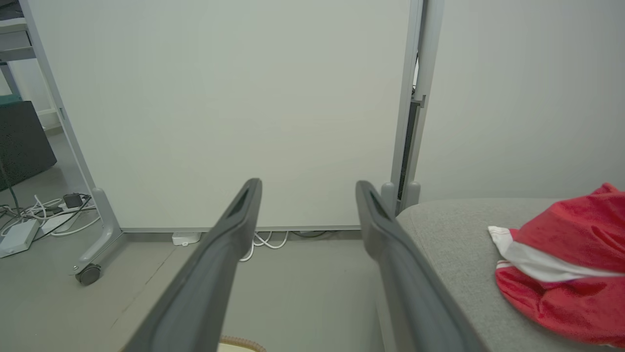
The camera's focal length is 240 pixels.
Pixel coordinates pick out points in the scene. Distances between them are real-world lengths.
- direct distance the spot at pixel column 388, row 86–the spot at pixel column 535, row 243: 48.8 cm
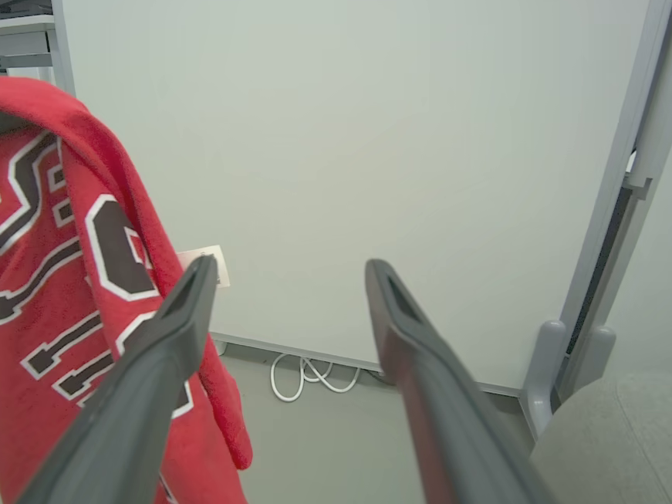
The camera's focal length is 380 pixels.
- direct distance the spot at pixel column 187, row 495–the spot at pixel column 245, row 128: 63.7 cm
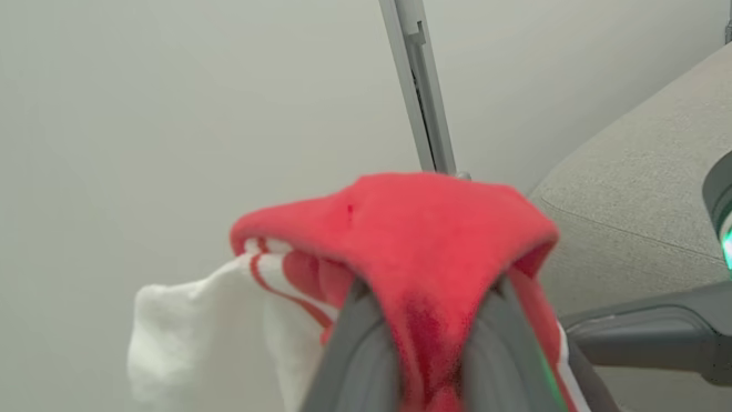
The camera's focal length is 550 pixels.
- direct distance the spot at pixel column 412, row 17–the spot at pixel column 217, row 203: 36.9 cm
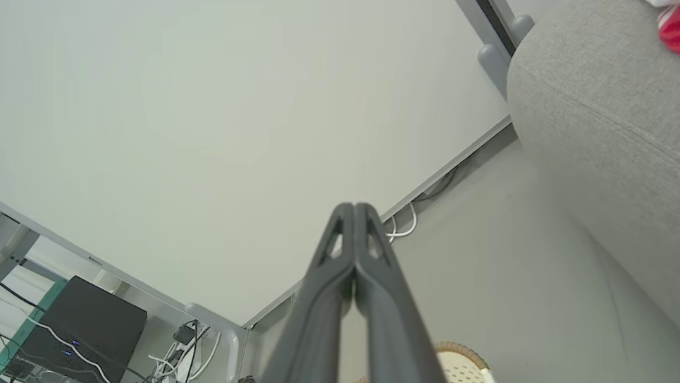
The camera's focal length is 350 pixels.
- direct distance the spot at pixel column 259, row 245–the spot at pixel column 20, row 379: 166.1 cm
